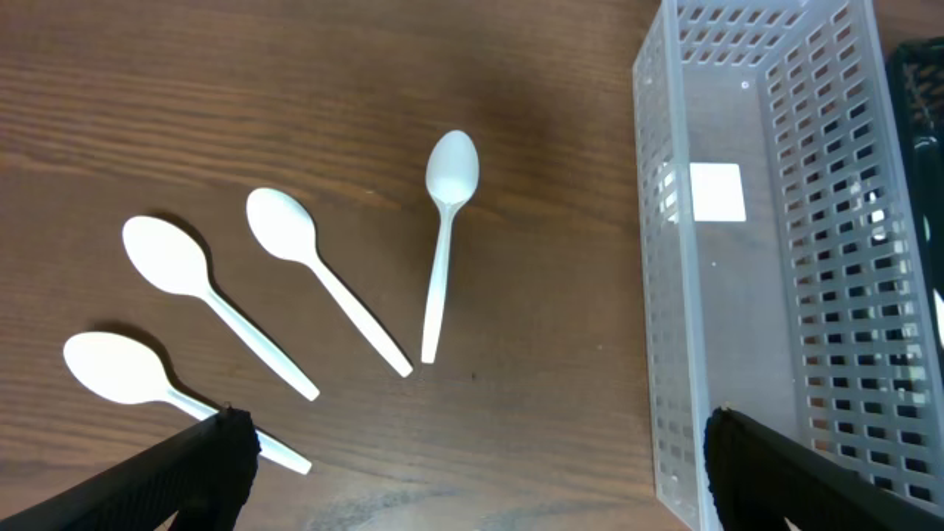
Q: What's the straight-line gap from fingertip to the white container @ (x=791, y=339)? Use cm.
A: 32.8 centimeters
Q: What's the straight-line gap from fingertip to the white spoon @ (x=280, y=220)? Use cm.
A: 27.8 centimeters
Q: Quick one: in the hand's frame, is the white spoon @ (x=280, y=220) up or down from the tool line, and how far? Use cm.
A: down by 4.5 centimeters
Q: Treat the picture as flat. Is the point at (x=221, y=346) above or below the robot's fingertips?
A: above
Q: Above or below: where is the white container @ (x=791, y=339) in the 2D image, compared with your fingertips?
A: above
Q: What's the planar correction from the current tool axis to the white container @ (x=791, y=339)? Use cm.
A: right by 22.3 centimeters, down by 12.1 centimeters
